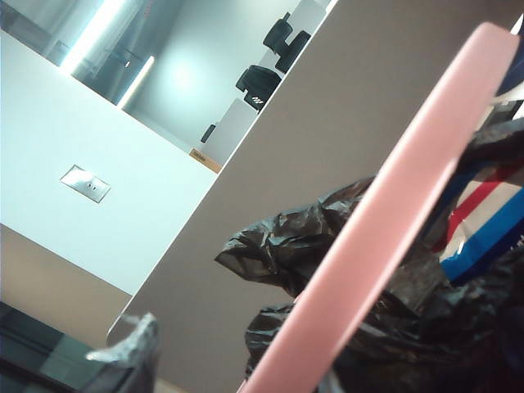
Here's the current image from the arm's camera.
The gap between the jaw tips and the lid at (392, 221) is about 5.1 cm.
